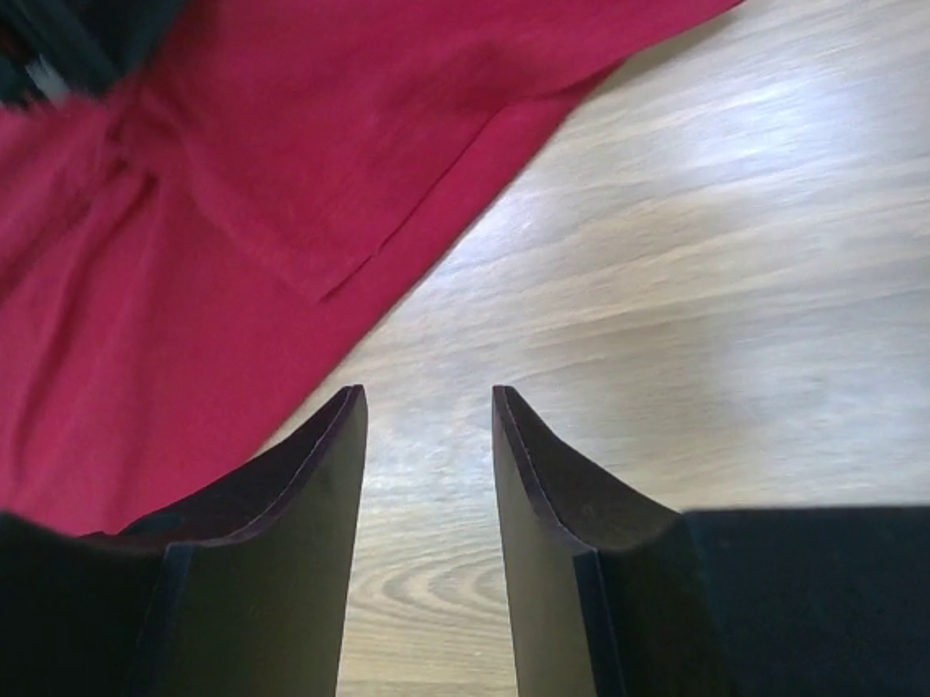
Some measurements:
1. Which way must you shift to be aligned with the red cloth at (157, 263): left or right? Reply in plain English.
I'm going with left.
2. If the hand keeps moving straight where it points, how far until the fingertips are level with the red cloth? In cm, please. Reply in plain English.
10.9 centimetres forward.
